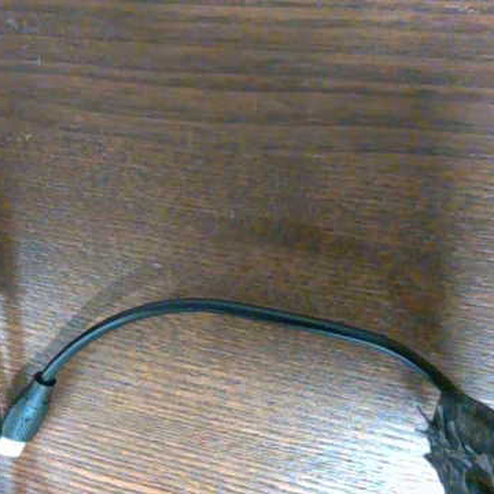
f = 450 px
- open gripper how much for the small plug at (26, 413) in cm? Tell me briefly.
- Approximately 1.0 cm.
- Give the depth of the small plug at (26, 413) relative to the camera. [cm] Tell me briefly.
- Roughly 12.8 cm from the viewpoint.
